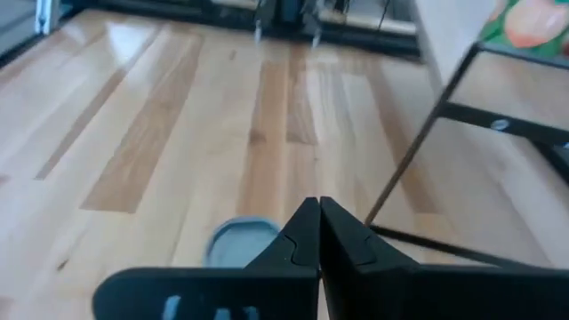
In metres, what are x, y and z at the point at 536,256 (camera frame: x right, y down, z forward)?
(0.242, 0.092, 0.281)

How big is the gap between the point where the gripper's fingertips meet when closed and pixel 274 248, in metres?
0.046

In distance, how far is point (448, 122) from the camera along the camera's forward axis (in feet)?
1.397

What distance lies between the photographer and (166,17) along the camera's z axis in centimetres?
52.5

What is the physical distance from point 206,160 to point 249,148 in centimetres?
4.9

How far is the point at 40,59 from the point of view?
391 mm

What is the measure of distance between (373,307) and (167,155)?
0.293 m

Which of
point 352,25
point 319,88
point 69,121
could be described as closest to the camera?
point 69,121

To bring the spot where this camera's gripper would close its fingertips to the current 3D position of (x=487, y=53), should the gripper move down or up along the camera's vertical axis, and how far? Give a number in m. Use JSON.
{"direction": "up", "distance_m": 0.075}

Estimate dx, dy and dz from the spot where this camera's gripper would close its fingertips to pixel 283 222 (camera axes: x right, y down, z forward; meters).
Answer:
(-0.016, 0.037, 0.159)

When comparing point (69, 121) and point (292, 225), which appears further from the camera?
point (69, 121)

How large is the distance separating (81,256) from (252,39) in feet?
1.415

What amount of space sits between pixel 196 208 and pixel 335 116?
223mm

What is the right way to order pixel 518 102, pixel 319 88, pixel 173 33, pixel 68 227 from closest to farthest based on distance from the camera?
pixel 518 102 < pixel 68 227 < pixel 319 88 < pixel 173 33

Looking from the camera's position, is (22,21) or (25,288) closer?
(25,288)

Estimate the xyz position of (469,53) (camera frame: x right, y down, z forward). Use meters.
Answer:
(0.096, -0.058, 0.152)

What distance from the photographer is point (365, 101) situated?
16.95 inches

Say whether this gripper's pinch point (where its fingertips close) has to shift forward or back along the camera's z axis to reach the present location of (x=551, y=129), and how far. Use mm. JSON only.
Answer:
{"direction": "forward", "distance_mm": 59}

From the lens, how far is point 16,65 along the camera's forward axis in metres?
0.375

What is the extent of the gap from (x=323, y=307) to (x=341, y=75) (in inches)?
14.38

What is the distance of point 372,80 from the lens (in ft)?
1.572

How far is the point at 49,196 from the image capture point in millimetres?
252

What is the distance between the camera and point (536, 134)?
172mm

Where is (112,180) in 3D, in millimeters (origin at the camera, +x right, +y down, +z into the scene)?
(-167, 18, 273)

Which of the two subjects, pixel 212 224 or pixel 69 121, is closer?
pixel 212 224

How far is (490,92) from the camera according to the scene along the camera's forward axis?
0.606 feet

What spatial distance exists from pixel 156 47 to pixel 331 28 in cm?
31.3
